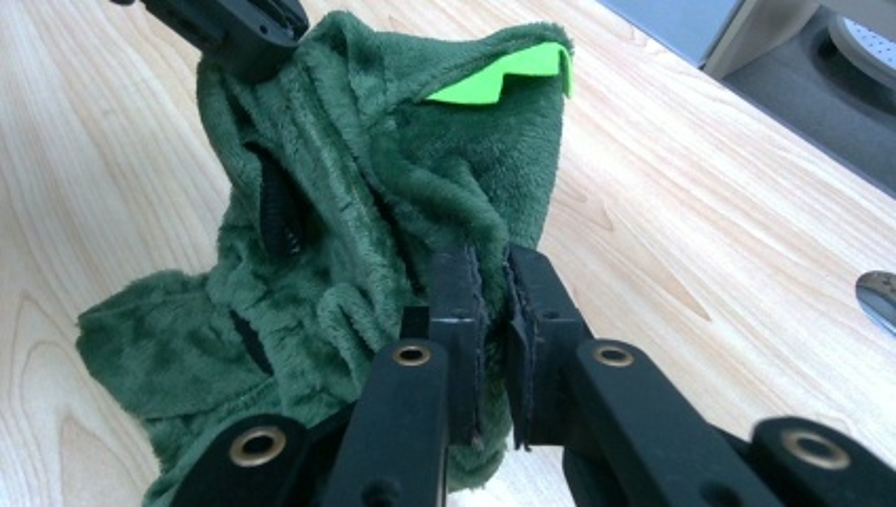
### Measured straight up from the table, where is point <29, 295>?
approximately 0 centimetres

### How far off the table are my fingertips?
approximately 12 centimetres

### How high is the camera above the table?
approximately 22 centimetres

